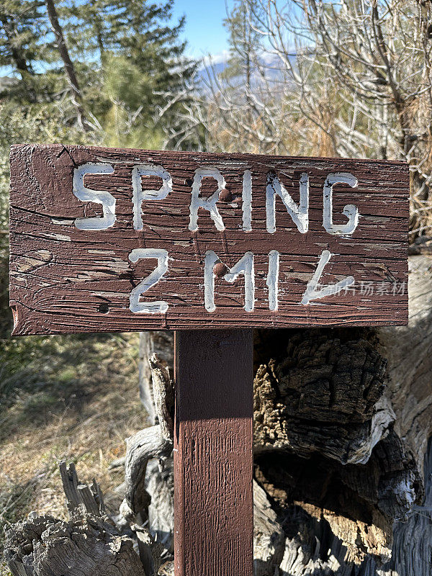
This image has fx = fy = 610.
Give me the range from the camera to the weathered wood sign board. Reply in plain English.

Somewhere near 69.0 centimeters.

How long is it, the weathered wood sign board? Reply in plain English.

It comes to about 45.0 centimeters.

